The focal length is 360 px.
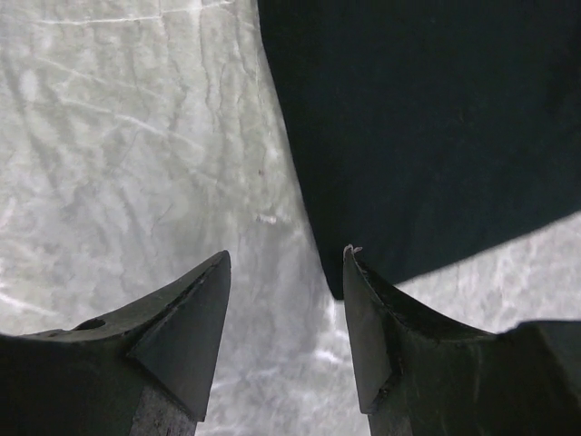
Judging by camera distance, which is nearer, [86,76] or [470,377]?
[470,377]

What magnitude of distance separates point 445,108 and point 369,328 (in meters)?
0.100

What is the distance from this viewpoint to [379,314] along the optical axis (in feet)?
0.275

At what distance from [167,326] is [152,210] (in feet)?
0.245

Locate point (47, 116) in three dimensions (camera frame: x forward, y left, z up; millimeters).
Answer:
(121, 86, 34)

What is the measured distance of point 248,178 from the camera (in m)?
0.146

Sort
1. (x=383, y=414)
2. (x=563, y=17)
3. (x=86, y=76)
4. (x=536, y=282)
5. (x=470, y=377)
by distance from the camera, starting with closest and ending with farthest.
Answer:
(x=470, y=377), (x=383, y=414), (x=86, y=76), (x=563, y=17), (x=536, y=282)

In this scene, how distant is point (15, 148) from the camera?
0.123 metres

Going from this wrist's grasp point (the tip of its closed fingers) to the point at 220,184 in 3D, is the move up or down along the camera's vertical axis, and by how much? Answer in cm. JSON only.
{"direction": "up", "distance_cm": 3.1}

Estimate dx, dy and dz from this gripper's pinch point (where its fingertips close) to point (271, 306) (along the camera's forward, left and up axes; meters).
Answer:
(0.026, 0.007, -0.026)

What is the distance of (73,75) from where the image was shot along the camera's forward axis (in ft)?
0.388

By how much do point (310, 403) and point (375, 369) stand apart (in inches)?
5.86

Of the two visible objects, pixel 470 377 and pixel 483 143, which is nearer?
pixel 470 377

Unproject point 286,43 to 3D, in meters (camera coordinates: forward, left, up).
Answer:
(0.125, 0.004, 0.061)

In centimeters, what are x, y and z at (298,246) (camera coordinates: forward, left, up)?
(16.5, 0.0, -1.4)

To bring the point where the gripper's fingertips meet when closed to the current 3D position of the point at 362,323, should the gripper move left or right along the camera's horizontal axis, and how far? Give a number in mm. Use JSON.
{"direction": "right", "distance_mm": 24}

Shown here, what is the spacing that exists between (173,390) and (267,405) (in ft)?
0.456

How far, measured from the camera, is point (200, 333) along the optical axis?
105 millimetres

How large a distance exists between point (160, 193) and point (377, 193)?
91mm

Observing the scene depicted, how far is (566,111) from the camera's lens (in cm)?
15.8

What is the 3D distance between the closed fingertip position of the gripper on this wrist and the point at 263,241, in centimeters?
1.6

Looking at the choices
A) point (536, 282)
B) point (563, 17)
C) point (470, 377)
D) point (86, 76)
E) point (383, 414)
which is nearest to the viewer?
point (470, 377)

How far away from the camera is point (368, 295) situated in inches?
3.81

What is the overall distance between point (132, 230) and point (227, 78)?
71 millimetres

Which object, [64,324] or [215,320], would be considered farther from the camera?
[64,324]

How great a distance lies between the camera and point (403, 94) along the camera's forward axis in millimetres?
139

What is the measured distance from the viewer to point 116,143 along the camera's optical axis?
0.426 feet
